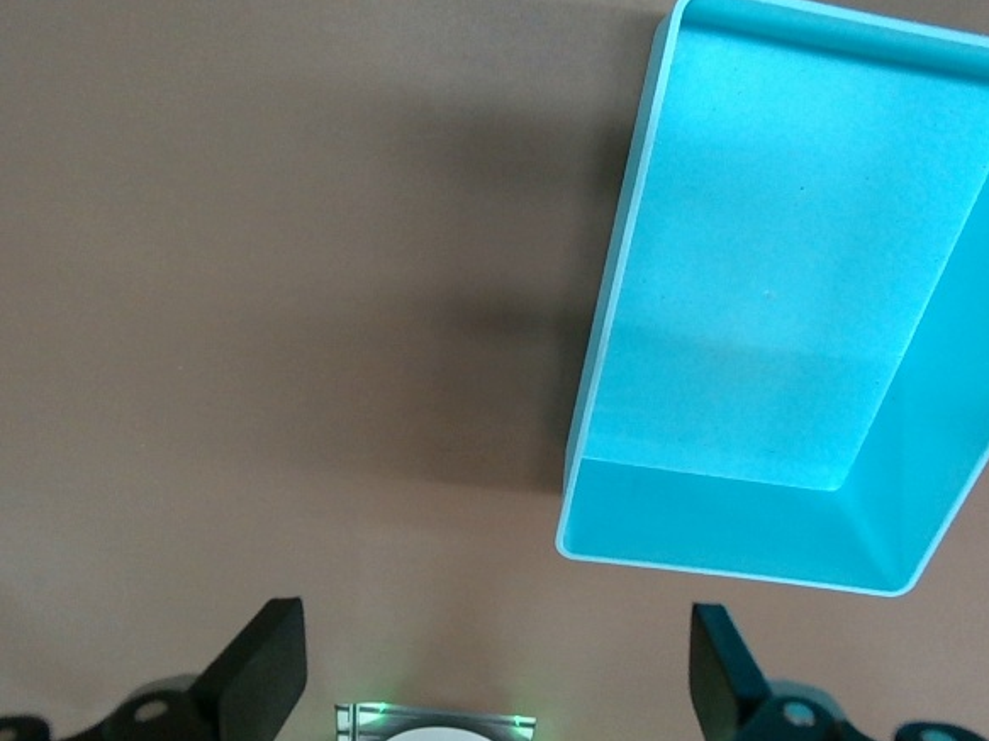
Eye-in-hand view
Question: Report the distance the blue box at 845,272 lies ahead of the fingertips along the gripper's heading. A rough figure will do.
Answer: Roughly 28 centimetres.

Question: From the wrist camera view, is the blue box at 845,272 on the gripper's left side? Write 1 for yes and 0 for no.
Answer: 0

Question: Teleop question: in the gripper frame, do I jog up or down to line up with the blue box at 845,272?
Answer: Up.

